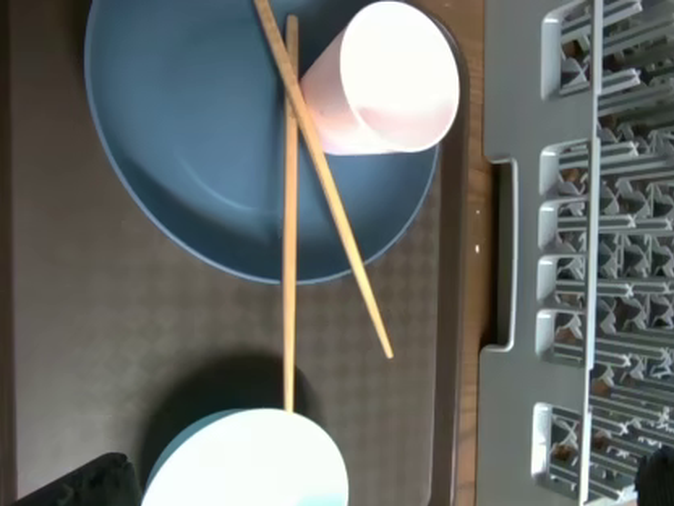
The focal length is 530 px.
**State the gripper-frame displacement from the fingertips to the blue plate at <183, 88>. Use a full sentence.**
The fingertips will meet the blue plate at <183, 88> after a gripper-frame move of 0.113 m to the left, 0.046 m up and 0.246 m forward.

